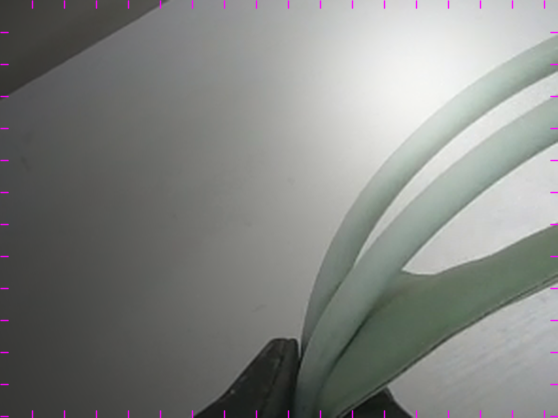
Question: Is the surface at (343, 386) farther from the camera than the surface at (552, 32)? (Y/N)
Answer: N.

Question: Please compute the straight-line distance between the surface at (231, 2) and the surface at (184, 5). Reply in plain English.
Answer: Roughly 1.6 in.

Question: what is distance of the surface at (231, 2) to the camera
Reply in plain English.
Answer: It's 24.7 in away.

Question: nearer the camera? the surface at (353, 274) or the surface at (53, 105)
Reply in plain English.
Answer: Pretty sure it's the surface at (353, 274).

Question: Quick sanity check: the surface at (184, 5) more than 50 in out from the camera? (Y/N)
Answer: N.

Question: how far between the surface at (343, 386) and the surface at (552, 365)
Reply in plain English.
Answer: Straight line: 15.8 in.

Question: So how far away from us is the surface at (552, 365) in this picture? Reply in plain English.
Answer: Its depth is about 18.3 in.

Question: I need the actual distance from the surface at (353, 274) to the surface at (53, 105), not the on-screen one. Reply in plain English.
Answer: Estimated: 21.8 in.

